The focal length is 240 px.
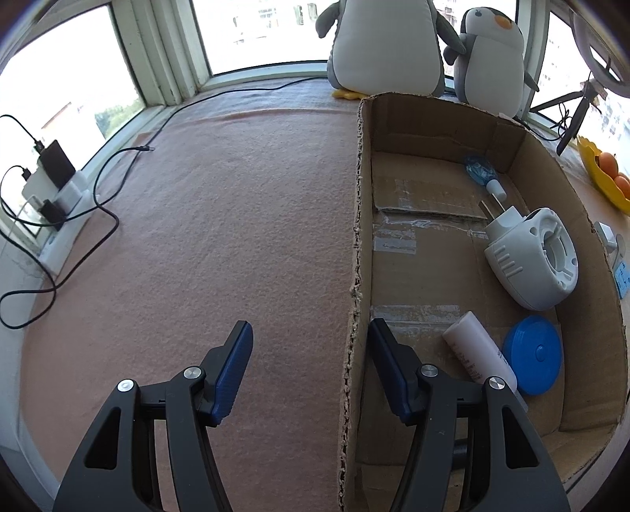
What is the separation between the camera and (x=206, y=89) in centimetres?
39.4

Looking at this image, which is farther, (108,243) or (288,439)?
(108,243)

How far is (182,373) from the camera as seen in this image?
0.233 feet

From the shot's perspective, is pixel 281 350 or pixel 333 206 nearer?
pixel 281 350

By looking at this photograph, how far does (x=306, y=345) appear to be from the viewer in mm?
129

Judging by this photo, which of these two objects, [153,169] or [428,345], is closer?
[428,345]

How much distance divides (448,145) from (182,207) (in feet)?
0.840

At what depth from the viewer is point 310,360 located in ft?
0.408

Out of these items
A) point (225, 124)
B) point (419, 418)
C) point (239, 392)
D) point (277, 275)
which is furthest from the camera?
point (225, 124)

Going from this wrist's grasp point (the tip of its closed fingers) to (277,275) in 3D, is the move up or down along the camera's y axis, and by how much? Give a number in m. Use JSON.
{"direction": "up", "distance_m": 0.027}

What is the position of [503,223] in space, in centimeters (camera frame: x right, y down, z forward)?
(12.0, -2.4, 11.5)

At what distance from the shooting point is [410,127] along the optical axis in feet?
0.593

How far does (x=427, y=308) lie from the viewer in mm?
129

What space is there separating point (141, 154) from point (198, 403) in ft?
1.232

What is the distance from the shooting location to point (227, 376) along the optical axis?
78mm

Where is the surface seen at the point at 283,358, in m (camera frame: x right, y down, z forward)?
(-0.015, 0.053, 0.126)

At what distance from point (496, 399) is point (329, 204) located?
162 mm

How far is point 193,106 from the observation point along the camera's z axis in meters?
0.353

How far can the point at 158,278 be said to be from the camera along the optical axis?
0.160 meters

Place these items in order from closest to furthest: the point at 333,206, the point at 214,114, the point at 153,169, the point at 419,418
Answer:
the point at 419,418 → the point at 333,206 → the point at 153,169 → the point at 214,114

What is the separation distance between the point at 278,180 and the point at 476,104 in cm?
34.7

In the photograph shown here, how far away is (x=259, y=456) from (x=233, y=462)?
1.6 centimetres

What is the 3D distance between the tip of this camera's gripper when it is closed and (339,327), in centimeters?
1.7

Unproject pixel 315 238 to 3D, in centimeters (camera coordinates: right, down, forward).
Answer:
(0.3, -1.6, 16.5)

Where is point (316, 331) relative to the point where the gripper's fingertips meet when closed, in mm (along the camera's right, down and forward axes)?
(4, 4, 2)

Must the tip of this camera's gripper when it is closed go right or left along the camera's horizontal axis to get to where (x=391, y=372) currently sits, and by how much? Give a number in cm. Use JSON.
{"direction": "right", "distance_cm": 3.1}

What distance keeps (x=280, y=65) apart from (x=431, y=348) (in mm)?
532
